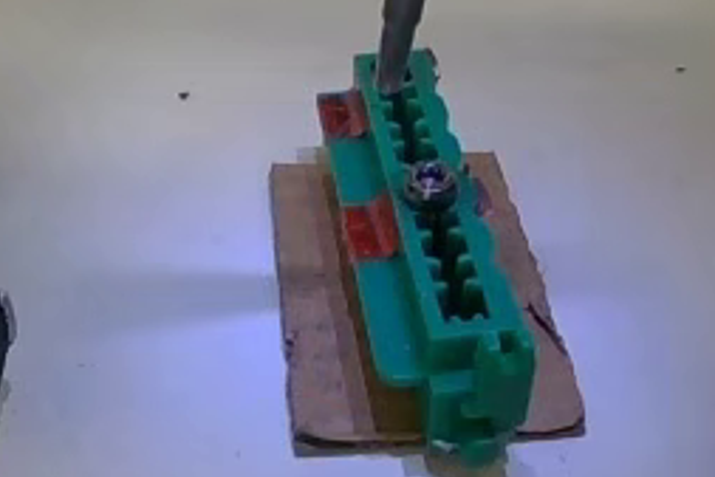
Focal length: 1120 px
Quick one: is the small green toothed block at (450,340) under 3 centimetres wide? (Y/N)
Y.
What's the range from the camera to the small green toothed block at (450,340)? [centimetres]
10 centimetres.
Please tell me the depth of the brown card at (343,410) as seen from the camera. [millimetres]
106 millimetres.
